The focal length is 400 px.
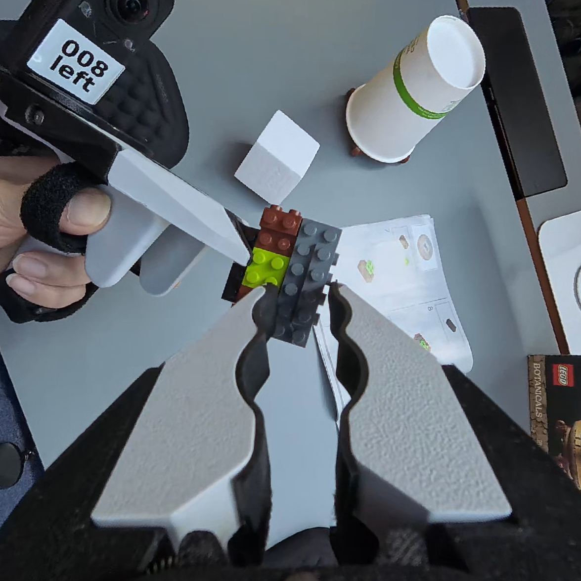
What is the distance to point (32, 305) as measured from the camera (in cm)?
22.0

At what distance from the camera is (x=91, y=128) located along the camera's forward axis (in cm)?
16.5

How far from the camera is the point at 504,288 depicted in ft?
1.61

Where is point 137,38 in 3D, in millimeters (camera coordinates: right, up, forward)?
(-82, 134, 233)

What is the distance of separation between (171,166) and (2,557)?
0.35 m

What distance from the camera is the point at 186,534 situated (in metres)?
0.06

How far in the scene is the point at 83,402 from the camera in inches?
12.48

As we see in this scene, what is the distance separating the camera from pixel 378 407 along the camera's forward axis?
0.265ft

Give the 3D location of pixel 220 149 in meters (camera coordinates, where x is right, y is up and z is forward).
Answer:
(-0.064, 0.129, 0.391)

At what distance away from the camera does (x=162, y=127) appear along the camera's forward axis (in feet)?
1.17

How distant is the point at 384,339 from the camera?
102 mm

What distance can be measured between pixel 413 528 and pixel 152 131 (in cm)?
36.3

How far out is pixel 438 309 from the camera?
446 mm

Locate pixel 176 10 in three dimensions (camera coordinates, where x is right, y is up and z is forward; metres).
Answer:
(-0.103, 0.254, 0.397)
